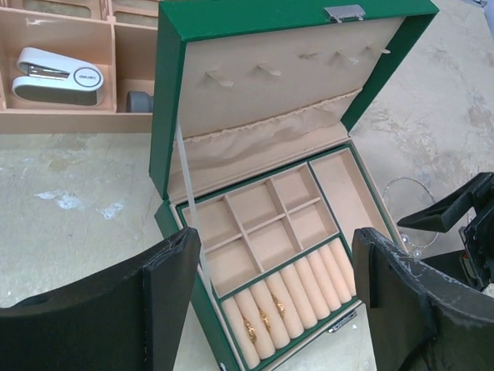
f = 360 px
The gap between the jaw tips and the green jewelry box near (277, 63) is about 16cm.
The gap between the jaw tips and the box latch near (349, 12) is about 16cm.
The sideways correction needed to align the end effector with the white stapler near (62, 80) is 19cm left.
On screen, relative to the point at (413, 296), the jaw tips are higher.
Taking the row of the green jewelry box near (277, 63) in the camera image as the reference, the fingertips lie below it.
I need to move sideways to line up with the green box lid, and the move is 3cm left.
